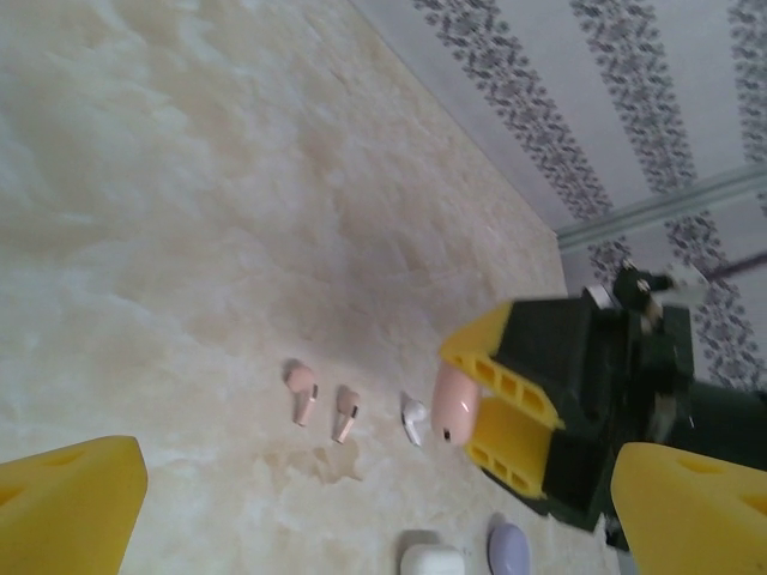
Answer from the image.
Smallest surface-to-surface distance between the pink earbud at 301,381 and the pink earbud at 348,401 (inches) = 0.8
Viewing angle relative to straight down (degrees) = 57
